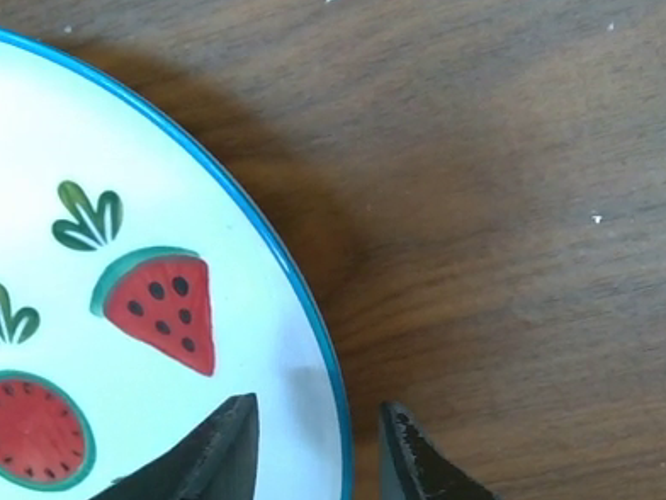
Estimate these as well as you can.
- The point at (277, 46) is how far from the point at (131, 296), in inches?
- Looks like 3.0 in.
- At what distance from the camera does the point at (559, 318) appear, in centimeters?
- I'd say 18.0 cm.
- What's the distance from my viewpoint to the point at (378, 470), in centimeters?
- About 9.7 cm from the camera.
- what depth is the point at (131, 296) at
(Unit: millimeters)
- Its depth is about 174 mm.
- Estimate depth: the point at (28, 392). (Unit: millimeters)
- Estimated at 186 mm.
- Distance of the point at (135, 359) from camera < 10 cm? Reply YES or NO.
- NO
